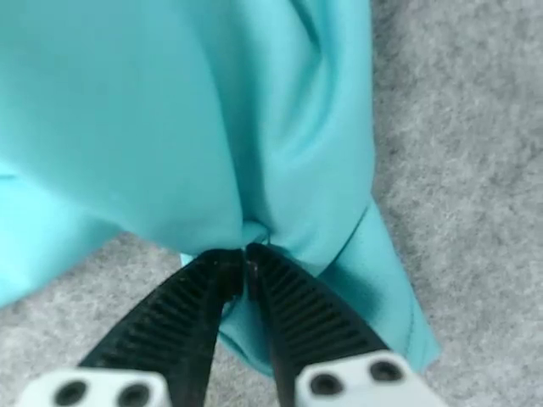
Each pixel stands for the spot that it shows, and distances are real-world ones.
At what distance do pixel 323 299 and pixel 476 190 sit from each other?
60 mm

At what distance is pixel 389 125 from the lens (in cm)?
10.8

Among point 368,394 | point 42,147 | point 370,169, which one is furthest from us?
point 370,169

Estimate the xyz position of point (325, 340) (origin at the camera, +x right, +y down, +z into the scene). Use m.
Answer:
(0.013, 0.030, 0.083)

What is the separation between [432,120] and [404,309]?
58mm

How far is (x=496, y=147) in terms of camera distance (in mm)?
111

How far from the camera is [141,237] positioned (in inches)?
4.48

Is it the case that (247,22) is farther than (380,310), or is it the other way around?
(380,310)

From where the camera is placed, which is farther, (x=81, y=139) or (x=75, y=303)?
(x=75, y=303)

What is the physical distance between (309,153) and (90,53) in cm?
5.7

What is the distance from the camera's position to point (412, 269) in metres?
0.122

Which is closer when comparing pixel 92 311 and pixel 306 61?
pixel 306 61

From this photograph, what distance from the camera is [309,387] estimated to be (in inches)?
2.70

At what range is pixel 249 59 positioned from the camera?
0.099 m

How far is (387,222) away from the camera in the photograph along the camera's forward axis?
11.7 centimetres

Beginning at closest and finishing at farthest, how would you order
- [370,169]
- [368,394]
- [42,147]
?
1. [368,394]
2. [42,147]
3. [370,169]

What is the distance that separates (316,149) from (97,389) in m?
0.073

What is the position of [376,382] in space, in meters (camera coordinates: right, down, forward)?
(0.020, 0.034, 0.071)

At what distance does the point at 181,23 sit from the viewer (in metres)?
0.091

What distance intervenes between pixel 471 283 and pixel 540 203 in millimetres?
32

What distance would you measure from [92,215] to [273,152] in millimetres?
52

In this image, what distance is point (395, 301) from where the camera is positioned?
0.120m

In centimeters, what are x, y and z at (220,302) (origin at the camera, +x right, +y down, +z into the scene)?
(-1.3, 2.8, 10.5)
